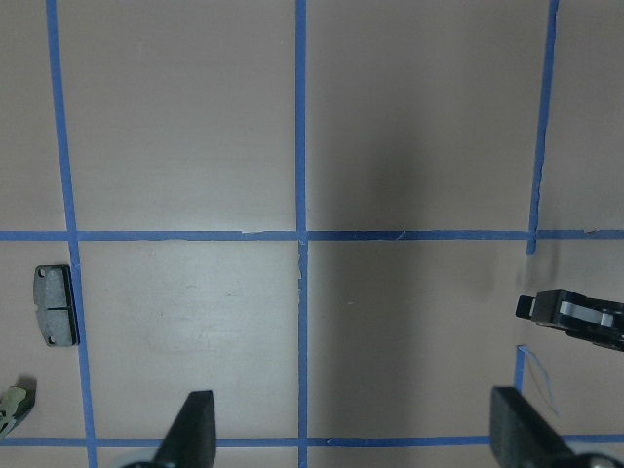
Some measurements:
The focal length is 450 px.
| estimated 3D distance, the spot at pixel (427, 385) to the spot at pixel (245, 97) | 37 cm |
| the spot at pixel (368, 408) range from camera | 51 cm |
| the spot at pixel (606, 270) to the spot at pixel (360, 411) straight line | 31 cm |
| sensor-to-spot at pixel (233, 27) distance | 44 cm |
| the spot at pixel (360, 411) camera range | 51 cm |
| spatial distance the spot at pixel (227, 32) to the spot at pixel (368, 408) | 42 cm |
| the spot at pixel (245, 97) depth (from camera) | 45 cm |
| the spot at pixel (606, 270) camera distance | 48 cm |
